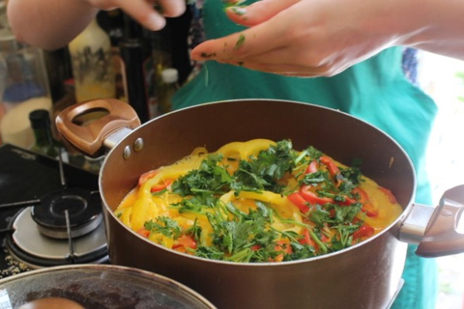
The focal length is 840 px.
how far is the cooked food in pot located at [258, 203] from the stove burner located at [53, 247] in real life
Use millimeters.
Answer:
Roughly 191 mm in a straight line.
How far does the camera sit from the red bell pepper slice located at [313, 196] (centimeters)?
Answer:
71 cm or so.
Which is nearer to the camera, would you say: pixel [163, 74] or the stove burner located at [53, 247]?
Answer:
It looks like the stove burner located at [53, 247] is nearer.
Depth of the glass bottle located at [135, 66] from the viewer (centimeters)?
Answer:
About 104 cm.
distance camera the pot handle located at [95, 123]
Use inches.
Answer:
Approximately 28 in.
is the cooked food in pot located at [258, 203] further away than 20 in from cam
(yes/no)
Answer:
Yes.
